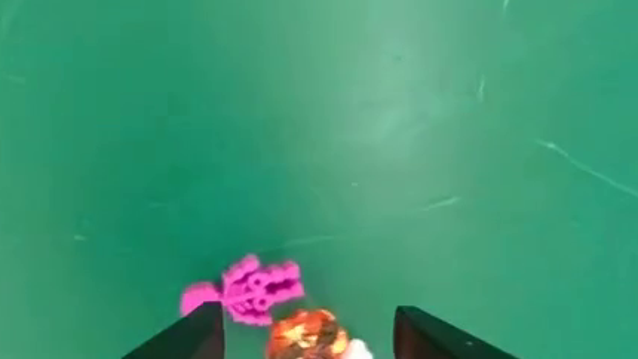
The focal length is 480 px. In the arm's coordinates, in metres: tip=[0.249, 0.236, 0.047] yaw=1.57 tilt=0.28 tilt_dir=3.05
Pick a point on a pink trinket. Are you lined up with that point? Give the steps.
Pink trinket: at (250, 288)
Spot straight below the gripper: (306, 302)
Error right in the picture ≈ -0.015 m
Error up in the picture ≈ 0.004 m
Picture right, in the arm's axes = (cos(yaw), sin(yaw)) = (cos(1.57), sin(1.57)) = (0.001, 1.000)
Picture up, in the arm's axes = (-sin(yaw), cos(yaw)) = (-1.000, 0.001)
Move = error right × picture right + error up × picture up = -0.015 × (0.001, 1.000) + 0.004 × (-1.000, 0.001) = (-0.004, -0.015) m
Goal = tip + move = (0.249, 0.236) + (-0.004, -0.015) = (0.245, 0.221) m
Distance to move = √((-0.004)² + (-0.015)²) = 0.016 m
Lined up (within 0.02 m)? 0.016 < 0.02, so yes
